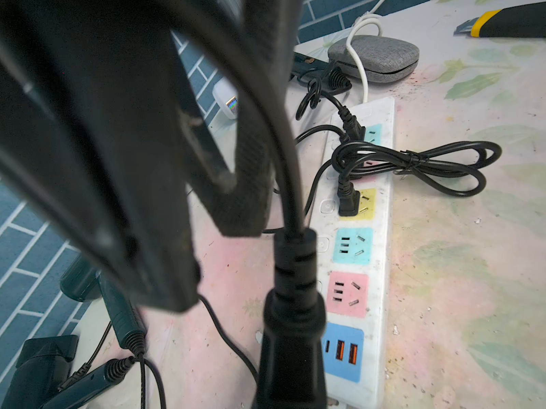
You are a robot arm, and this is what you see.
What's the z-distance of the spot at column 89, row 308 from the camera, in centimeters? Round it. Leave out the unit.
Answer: 44
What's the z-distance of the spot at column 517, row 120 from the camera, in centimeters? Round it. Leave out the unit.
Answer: 22
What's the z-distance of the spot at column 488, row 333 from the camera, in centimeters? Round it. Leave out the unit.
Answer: 15
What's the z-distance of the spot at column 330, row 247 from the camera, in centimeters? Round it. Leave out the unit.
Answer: 21
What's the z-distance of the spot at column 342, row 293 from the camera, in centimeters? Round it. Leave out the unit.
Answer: 19
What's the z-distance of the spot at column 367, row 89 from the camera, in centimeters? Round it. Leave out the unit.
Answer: 31
